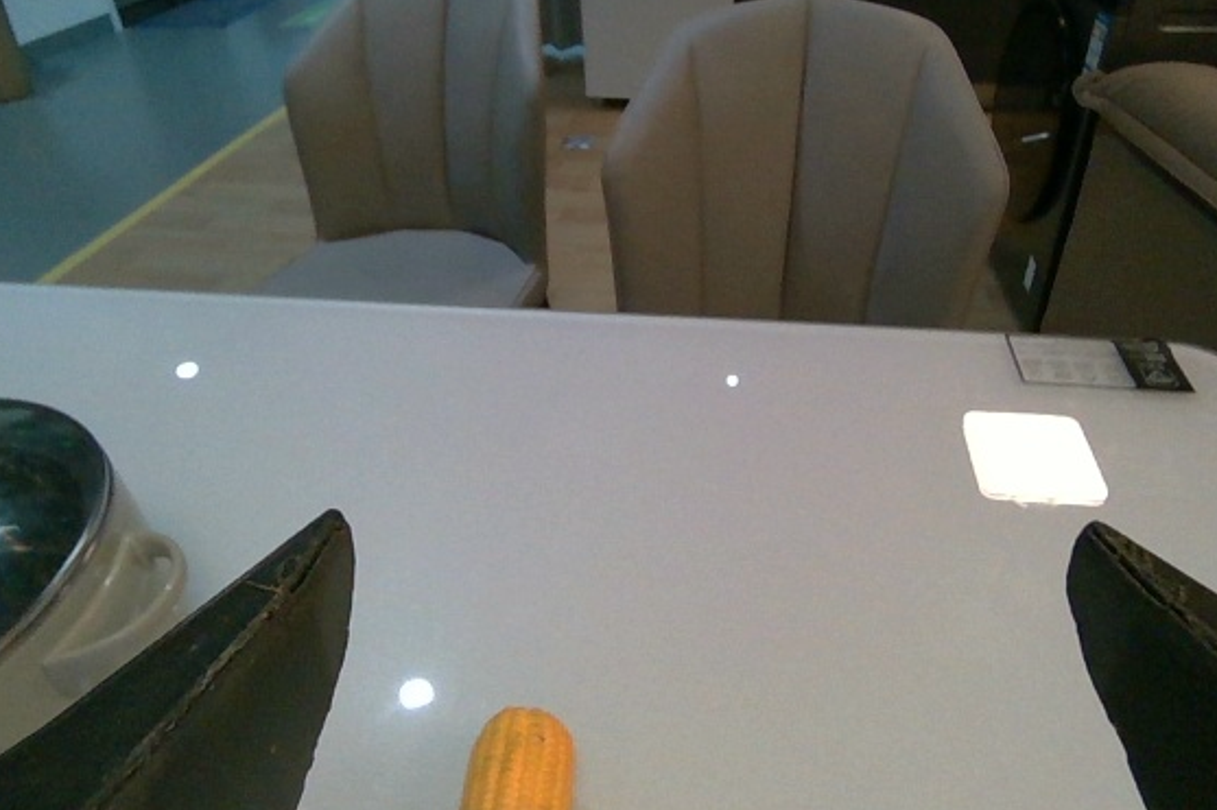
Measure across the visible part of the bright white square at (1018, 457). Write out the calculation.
Actual span ~ 9.3 cm
Edges: (971, 456), (1096, 461)
Span in the image = sqrt((1096 - 971)**2 + (461 - 456)**2) = 125 px
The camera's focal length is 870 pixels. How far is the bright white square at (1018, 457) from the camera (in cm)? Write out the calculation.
Depth = focal length * actual span / span in the image = 870 * 9.3 / 125 = 64.7 cm
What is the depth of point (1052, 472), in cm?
64.1
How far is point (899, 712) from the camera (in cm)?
47.0
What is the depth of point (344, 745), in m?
0.445
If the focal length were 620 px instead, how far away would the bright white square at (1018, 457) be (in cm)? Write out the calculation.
Depth = focal length * actual span / span in the image = 620 * 9.3 / 125 = 46.1 cm
